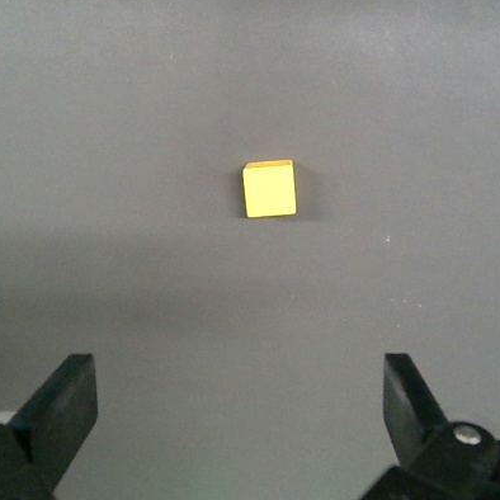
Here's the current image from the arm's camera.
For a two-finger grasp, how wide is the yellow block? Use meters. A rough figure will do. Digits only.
0.05
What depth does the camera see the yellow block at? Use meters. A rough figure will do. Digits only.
0.49
